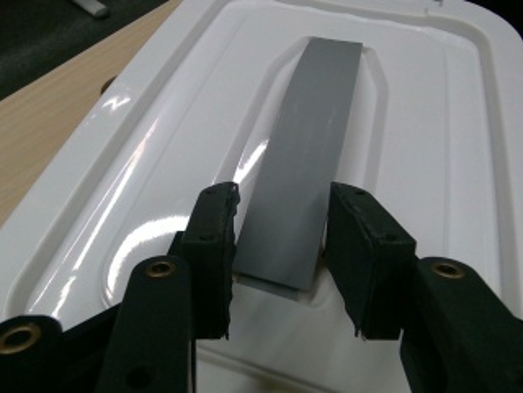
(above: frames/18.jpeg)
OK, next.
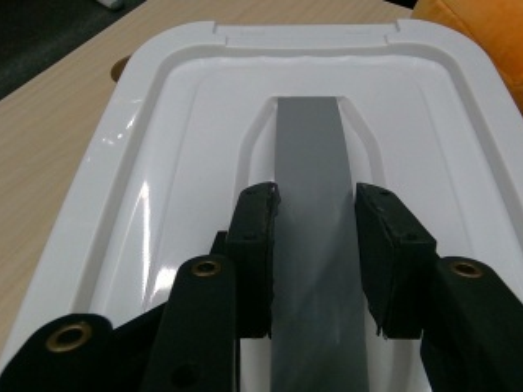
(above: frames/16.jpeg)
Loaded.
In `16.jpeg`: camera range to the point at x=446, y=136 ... 0.17 m.
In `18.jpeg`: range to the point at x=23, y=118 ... 0.32 m.
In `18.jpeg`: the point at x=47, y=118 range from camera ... 0.32 m.
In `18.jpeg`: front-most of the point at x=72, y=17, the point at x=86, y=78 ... The point at x=86, y=78.
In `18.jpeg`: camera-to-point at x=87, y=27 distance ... 1.54 m.
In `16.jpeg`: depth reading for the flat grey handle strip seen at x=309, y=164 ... 0.13 m.
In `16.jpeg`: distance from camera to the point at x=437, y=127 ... 0.18 m.
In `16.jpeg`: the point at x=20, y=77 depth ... 1.45 m.
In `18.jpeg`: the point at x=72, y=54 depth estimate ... 1.42 m.
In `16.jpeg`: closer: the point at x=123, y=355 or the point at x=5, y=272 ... The point at x=123, y=355.
